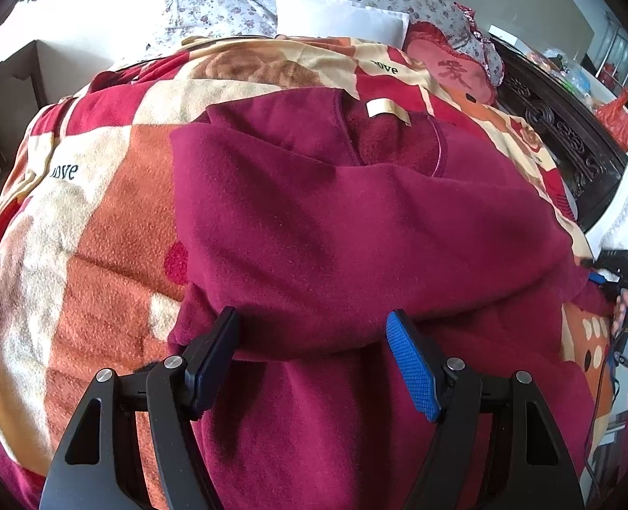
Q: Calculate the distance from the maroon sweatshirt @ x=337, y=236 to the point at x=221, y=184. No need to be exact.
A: 0.07 m
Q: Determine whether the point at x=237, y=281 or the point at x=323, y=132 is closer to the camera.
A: the point at x=237, y=281
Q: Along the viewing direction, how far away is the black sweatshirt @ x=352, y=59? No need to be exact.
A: I don't see the black sweatshirt anywhere in the frame.
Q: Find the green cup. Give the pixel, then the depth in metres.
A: I'd need a view that shows the green cup, and this one doesn't.
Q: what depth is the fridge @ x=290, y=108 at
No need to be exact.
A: I can't spot any fridge.
